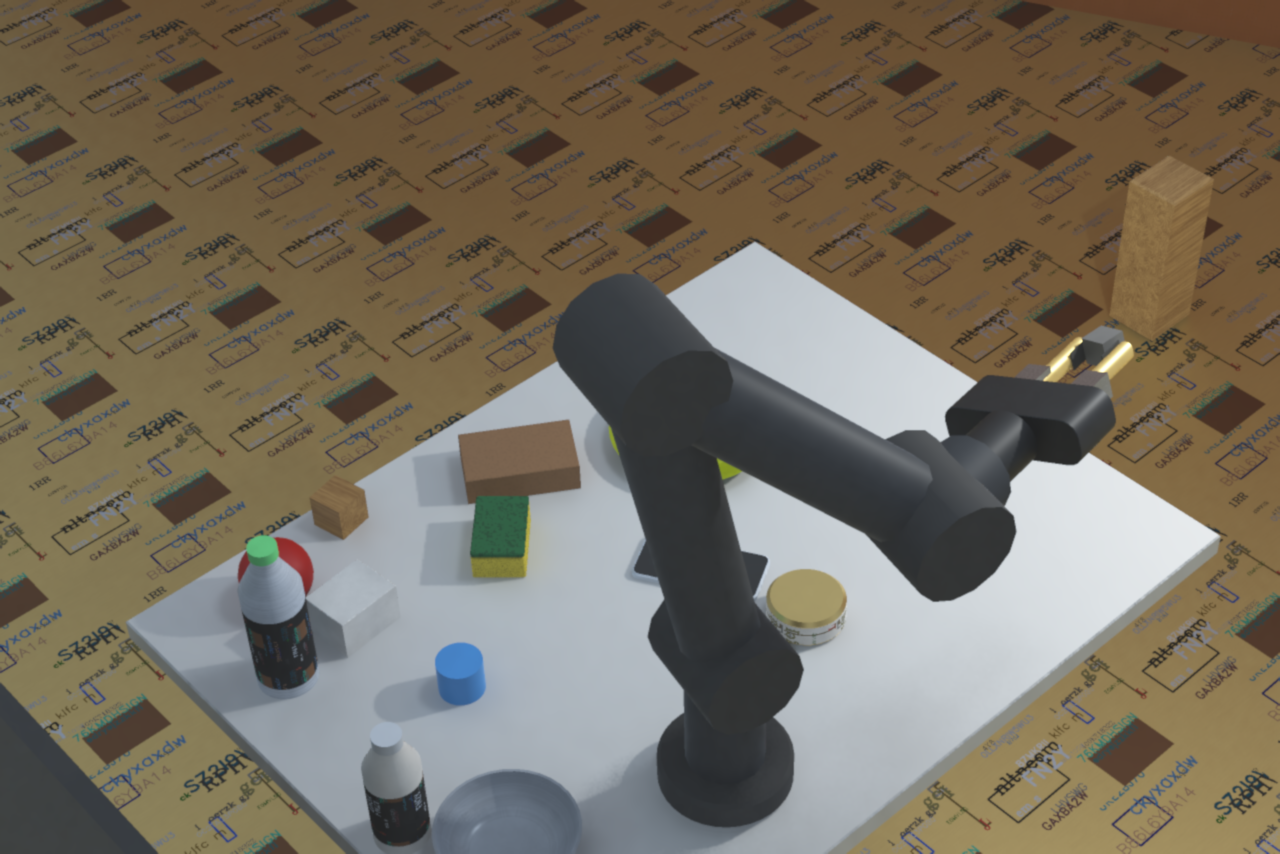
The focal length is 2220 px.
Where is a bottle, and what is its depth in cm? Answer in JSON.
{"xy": [395, 792], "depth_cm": 207.9}
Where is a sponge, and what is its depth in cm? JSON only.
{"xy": [500, 536], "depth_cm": 240.6}
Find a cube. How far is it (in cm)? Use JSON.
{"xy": [339, 507], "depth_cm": 243.9}
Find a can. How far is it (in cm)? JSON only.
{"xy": [807, 606], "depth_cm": 232.2}
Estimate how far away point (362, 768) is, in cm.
209.0
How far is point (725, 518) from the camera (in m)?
1.910
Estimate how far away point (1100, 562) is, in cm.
240.4
